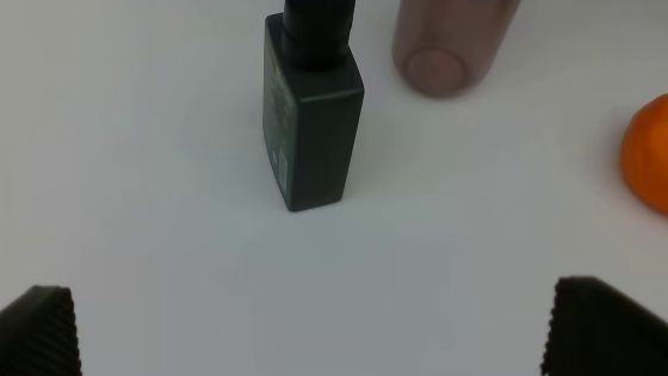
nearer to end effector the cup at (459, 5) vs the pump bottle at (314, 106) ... the pump bottle
